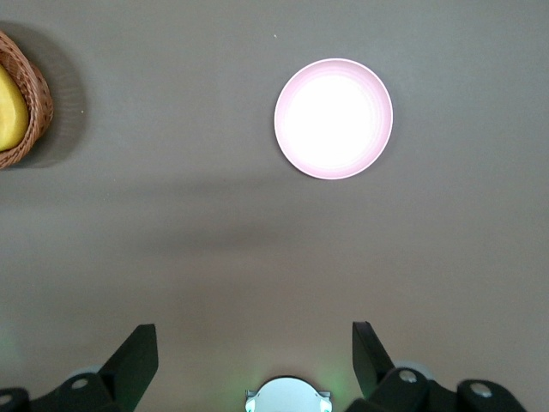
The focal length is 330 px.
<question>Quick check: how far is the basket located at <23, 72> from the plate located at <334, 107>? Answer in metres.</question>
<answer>About 0.511 m</answer>
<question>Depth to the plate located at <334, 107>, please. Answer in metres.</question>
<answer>About 0.564 m</answer>
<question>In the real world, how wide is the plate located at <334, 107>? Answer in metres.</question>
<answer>About 0.198 m</answer>
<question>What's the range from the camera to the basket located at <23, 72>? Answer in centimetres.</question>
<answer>About 53.1 cm</answer>
